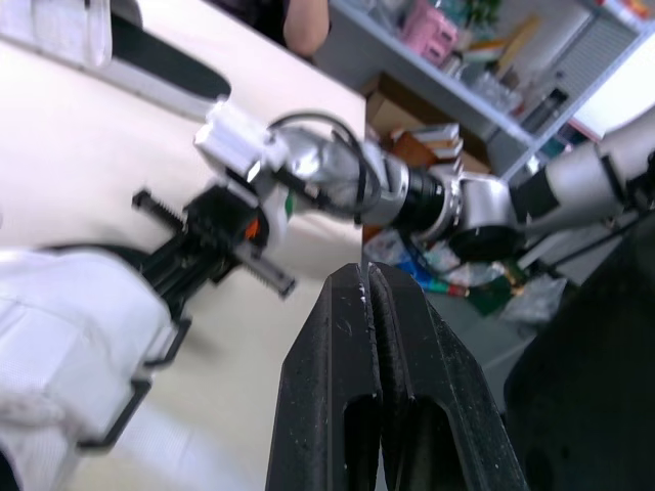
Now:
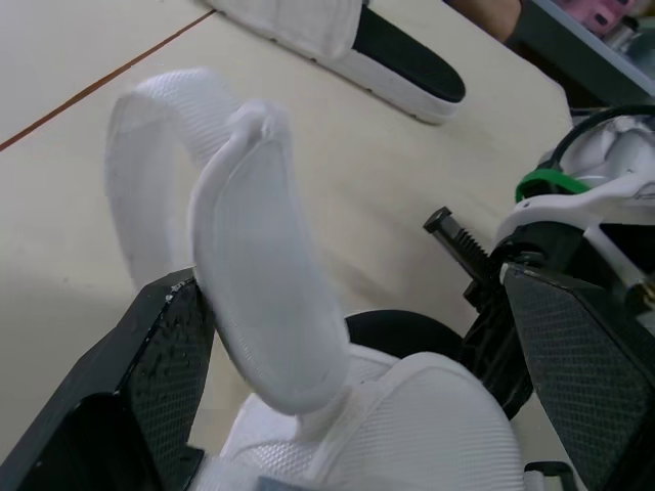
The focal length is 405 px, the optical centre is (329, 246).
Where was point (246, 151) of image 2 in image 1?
out of view
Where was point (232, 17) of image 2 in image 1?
out of view
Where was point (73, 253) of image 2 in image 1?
out of view
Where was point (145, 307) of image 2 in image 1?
on the gripper
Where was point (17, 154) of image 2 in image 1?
out of view
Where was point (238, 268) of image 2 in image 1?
out of view
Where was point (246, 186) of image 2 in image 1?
out of view
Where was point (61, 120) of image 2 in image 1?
out of view
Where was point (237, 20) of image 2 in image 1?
out of view
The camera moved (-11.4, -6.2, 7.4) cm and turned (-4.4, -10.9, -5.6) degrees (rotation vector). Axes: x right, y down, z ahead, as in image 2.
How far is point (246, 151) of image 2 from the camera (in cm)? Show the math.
Same point in image 1: out of view, so can't triangulate
Depth ≈ 7.1 cm
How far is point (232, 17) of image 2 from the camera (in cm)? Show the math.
Same point in image 1: out of view, so can't triangulate
Depth ≈ 25.7 cm
